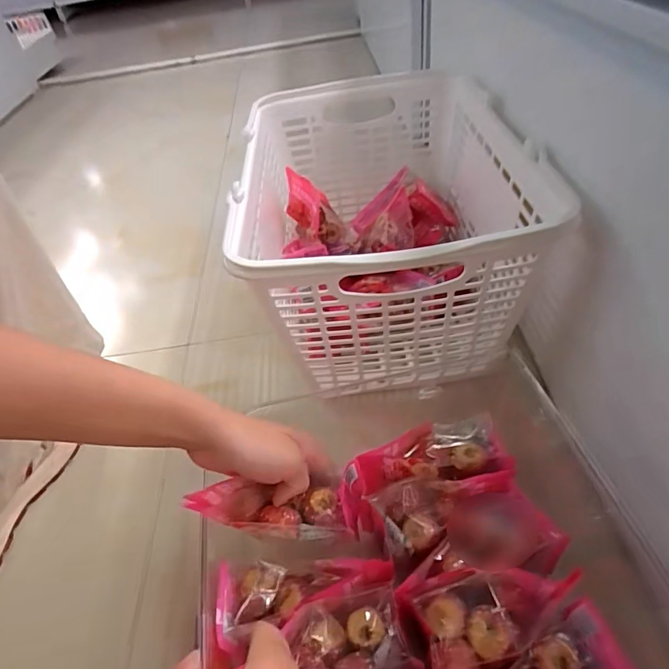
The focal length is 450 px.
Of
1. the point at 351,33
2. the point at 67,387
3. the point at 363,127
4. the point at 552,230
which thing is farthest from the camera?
the point at 351,33

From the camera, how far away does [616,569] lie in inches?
12.88

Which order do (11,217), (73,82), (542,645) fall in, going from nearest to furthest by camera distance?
(542,645)
(11,217)
(73,82)

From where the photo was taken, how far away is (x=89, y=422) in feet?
0.959

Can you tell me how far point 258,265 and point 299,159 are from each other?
0.399 metres

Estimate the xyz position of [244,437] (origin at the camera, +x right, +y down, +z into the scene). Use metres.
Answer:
(-0.061, 0.070, 0.310)

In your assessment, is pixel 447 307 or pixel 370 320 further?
pixel 370 320

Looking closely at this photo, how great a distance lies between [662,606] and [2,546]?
58.0cm

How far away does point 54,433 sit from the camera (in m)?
0.292

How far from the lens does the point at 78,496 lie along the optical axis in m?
0.514

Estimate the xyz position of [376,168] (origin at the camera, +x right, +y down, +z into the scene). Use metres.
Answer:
(0.066, -0.262, 0.718)

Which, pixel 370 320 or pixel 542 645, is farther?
pixel 370 320

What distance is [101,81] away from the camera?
167.5 centimetres

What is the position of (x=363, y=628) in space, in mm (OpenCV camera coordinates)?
(21, 216, 334)

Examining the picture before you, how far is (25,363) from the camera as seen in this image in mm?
266

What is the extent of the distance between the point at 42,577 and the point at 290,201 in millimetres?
519

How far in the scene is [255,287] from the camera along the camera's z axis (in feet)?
1.313

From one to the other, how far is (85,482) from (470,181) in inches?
24.15

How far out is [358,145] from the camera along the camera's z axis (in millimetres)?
699

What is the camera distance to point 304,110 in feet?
2.166

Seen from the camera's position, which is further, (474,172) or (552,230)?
(474,172)

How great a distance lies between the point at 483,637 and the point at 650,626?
0.364ft

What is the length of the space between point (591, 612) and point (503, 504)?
8.8cm
